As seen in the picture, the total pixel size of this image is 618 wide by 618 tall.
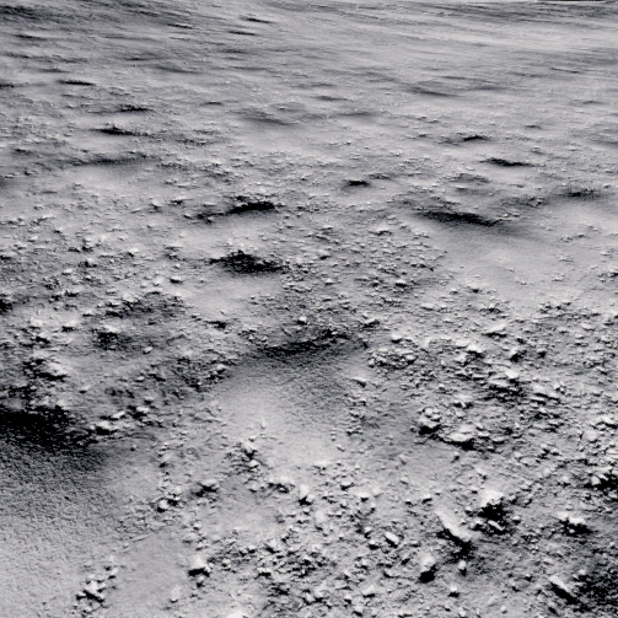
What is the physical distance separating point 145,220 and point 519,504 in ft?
13.2

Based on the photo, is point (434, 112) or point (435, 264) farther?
point (434, 112)

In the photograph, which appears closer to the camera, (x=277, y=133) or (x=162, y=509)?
(x=162, y=509)

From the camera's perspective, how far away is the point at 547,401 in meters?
2.42

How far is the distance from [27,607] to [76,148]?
5.50 meters

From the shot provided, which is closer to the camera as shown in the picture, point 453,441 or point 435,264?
point 453,441

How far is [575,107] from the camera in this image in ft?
24.5

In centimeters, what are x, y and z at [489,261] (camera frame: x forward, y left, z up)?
(359, -172, 46)

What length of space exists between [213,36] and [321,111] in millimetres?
8215

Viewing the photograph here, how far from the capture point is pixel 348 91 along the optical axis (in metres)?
8.24

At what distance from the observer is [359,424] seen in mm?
2397

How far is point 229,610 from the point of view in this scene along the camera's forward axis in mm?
1784

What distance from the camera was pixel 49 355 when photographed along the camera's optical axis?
2860 millimetres

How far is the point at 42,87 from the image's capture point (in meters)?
7.53

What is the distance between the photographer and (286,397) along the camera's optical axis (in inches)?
101

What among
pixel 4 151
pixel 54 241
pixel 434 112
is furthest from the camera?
pixel 434 112

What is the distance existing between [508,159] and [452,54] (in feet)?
30.8

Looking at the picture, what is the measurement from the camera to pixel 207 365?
279 centimetres

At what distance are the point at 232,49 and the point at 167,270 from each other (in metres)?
10.5

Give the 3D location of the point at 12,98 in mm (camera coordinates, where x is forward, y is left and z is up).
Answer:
(6968, 5121, 3674)

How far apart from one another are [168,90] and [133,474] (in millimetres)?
7810

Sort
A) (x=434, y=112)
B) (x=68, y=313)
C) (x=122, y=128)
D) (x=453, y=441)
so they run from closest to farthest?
(x=453, y=441), (x=68, y=313), (x=122, y=128), (x=434, y=112)

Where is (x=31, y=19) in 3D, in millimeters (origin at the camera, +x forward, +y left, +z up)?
(12312, 8636, 9091)
